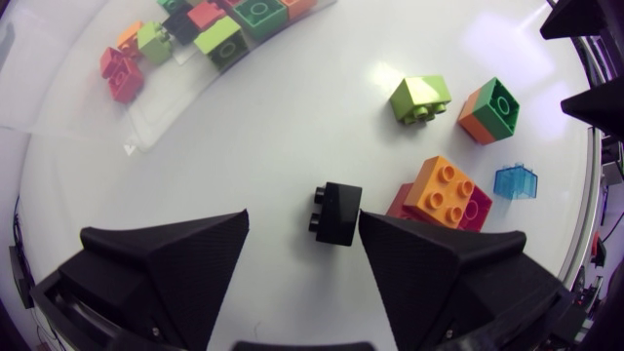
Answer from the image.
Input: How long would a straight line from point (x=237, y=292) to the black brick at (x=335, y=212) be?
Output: Roughly 0.099 m.
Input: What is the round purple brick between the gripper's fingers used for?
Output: The brick between the gripper's fingers is black and boxy, not round and purple, and its use isn't shown.
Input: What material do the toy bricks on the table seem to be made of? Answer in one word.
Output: Plastic
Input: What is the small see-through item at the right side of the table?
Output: It is a translucent blue toy building brick.
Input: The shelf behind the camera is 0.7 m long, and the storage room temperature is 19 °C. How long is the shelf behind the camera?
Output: 0.7 m
